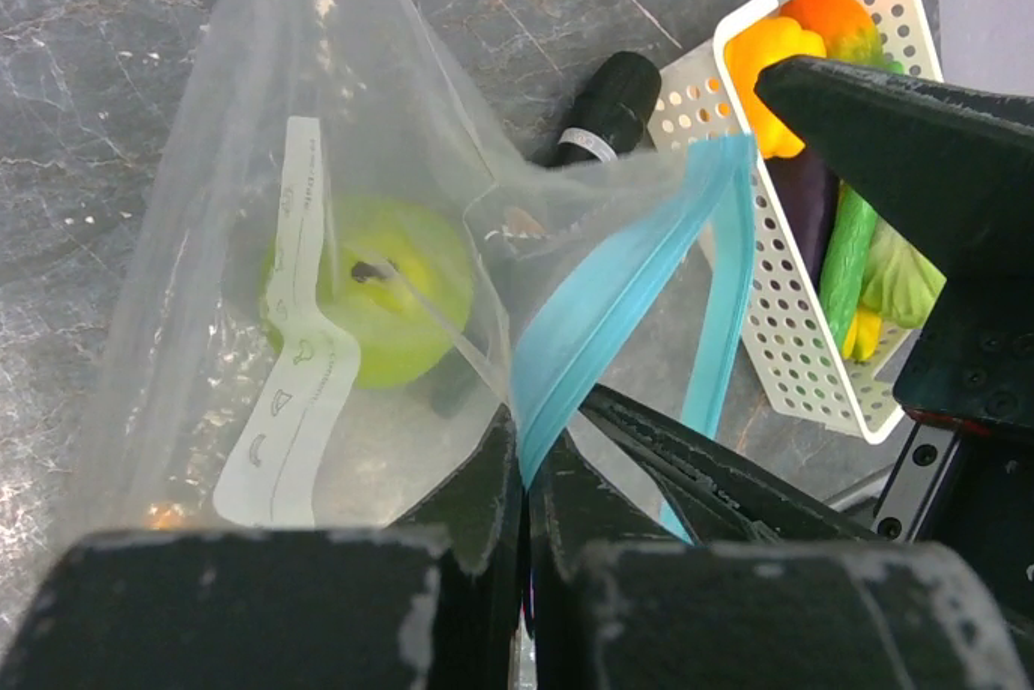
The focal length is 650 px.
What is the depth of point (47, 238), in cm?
26.6
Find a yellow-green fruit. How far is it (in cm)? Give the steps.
Position in the image: (396, 242)
Opposite edges: (394, 200), (394, 385)
Size in pixels = 385 − 200 = 185 px
True size ≈ 8.5 cm
Distance = focal length × true size / size in pixels = 650 × 8.5 / 185 = 29.9 cm
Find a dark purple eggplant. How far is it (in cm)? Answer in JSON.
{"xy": [806, 185], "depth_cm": 44.9}
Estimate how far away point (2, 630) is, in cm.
26.5
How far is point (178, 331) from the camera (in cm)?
28.7
